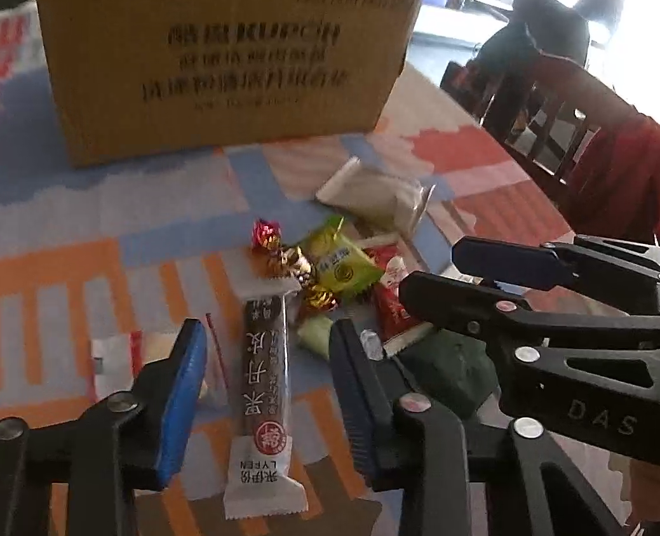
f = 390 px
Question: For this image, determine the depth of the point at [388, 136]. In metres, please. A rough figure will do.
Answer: Looks like 0.30 m.

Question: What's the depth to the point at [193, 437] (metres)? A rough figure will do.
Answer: 0.15 m.

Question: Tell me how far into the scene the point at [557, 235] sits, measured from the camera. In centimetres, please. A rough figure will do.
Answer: I'd say 29 cm.

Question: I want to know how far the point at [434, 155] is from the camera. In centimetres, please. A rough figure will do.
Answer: The depth is 30 cm.

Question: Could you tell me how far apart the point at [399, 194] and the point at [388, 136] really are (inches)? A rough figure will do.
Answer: About 4 in.

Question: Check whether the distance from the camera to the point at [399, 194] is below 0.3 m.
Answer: Yes

